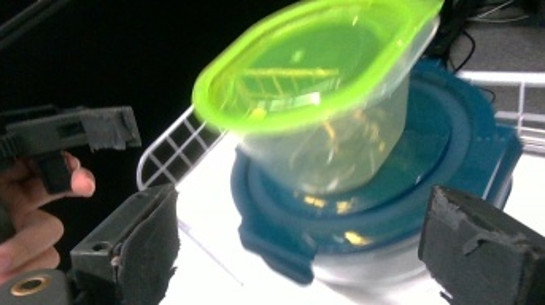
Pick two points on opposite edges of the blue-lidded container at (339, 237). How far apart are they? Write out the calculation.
True span ≈ 14.0 cm
Opposite edges: (248, 250), (504, 127)
Apparent span = √((504 - 248)² + (250 - 127)²) = 284 px
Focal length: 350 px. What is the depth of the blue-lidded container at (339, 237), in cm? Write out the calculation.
Depth = focal length × true span / apparent span = 350 × 14.0 / 284 = 17.3 cm
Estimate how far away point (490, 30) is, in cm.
163.2
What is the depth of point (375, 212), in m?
0.160
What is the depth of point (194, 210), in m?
0.328
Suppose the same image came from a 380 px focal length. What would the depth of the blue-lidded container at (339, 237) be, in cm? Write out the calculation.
Depth = focal length × true span / apparent span = 380 × 14.0 / 284 = 18.7 cm
